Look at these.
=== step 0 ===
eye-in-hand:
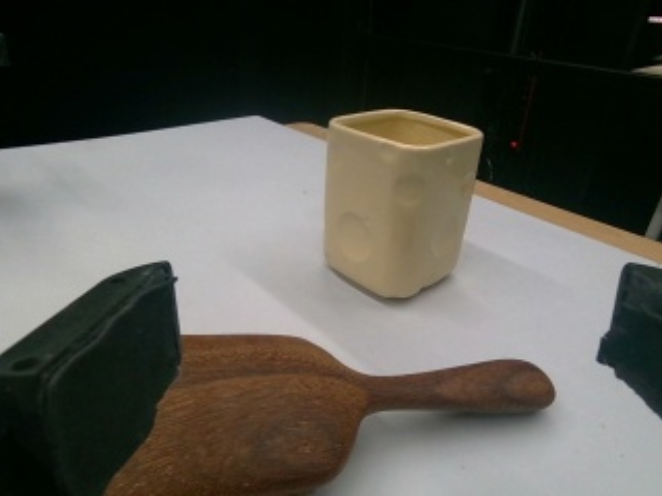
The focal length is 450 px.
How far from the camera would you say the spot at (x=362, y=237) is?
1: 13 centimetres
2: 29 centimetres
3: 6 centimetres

2

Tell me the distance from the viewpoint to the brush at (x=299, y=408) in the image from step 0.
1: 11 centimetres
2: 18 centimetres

2

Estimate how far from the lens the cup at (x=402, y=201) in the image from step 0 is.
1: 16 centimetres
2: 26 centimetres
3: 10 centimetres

2

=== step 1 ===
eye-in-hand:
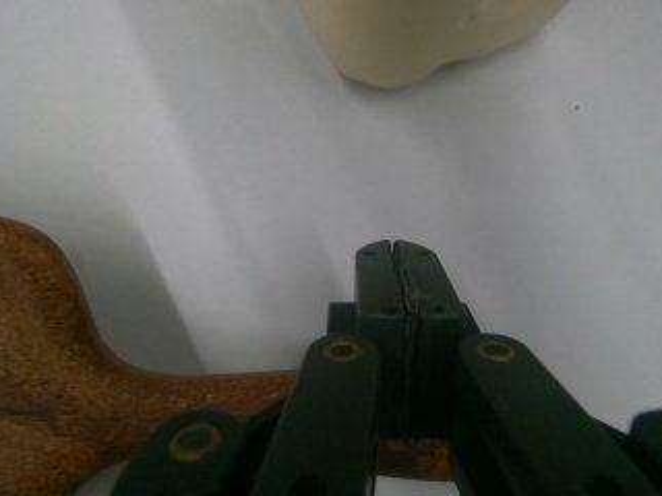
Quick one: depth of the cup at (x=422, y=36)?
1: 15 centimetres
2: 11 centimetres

2

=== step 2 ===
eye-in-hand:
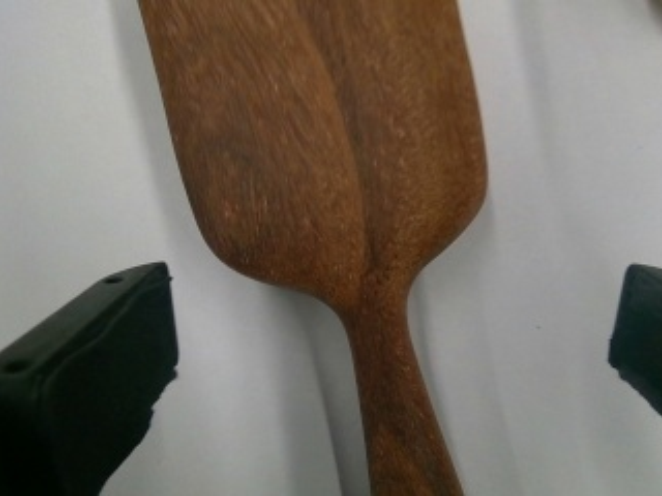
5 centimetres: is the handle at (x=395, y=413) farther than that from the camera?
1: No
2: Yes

2

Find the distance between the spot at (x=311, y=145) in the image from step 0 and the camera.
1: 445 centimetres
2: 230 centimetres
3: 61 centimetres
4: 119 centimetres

3

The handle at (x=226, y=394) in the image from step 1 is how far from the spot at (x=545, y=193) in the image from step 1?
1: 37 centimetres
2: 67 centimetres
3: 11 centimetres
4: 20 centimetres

3

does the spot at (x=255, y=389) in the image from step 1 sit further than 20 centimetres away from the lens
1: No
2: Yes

1

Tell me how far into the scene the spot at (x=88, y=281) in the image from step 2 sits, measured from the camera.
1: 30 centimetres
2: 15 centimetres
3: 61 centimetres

2

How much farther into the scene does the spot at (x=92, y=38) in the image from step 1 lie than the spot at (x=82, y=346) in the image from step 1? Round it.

5 centimetres.

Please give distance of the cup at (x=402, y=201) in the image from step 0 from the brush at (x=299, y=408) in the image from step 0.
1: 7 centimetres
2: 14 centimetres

2

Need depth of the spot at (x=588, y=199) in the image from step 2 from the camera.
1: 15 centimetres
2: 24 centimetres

1

